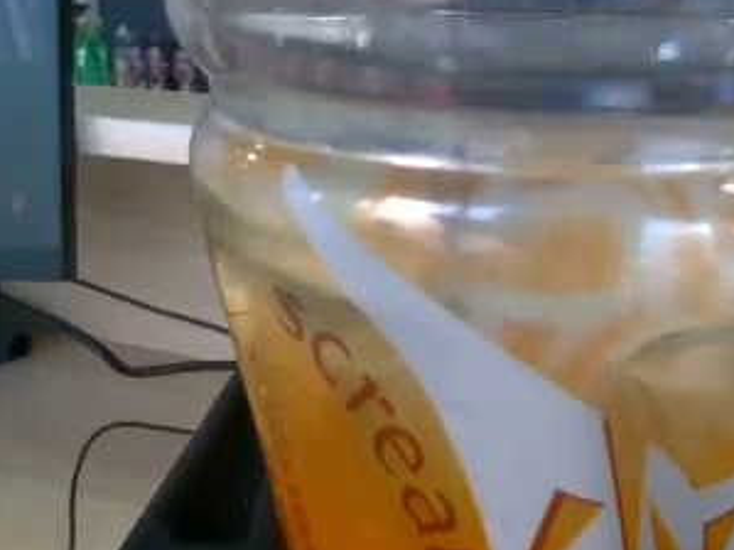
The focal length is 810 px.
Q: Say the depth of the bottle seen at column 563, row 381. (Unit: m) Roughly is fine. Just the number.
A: 0.06
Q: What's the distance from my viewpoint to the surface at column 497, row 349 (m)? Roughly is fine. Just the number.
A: 0.06
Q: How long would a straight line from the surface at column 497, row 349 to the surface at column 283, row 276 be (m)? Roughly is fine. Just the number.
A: 0.02
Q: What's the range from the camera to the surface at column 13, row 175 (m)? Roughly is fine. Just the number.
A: 0.40
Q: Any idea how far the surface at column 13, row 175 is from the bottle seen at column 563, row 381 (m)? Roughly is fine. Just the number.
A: 0.39
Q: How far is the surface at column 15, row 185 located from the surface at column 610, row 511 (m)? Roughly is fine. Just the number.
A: 0.39
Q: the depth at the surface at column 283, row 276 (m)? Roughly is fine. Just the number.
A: 0.07
